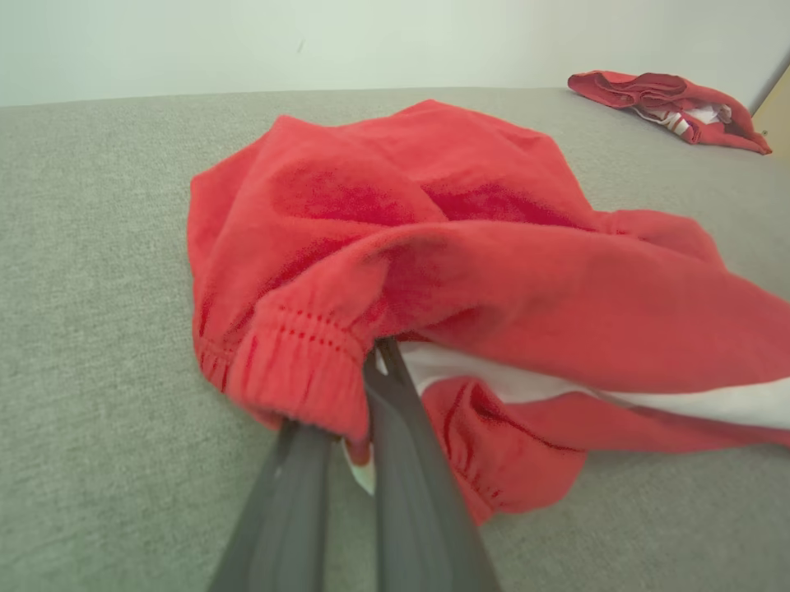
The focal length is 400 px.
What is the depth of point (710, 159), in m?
0.401
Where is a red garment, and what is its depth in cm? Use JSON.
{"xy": [657, 93], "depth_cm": 41.2}
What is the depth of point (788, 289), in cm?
25.5
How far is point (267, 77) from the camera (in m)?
0.522
